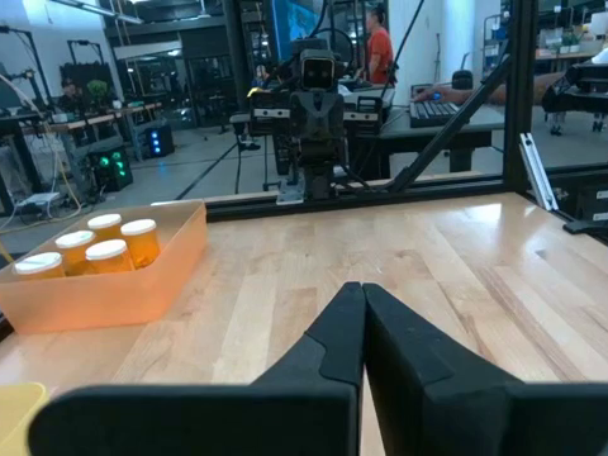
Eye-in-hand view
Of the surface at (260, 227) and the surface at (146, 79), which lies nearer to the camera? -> That's the surface at (260, 227).
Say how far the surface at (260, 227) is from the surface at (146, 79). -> roughly 476 cm
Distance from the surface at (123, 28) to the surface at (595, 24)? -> I'd say 498 cm.
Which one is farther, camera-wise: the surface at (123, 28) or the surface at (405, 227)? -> The surface at (123, 28) is the more distant one.
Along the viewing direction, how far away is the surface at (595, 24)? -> I'd estimate 392 cm.
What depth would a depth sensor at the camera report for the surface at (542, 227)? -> Maybe 57 cm.
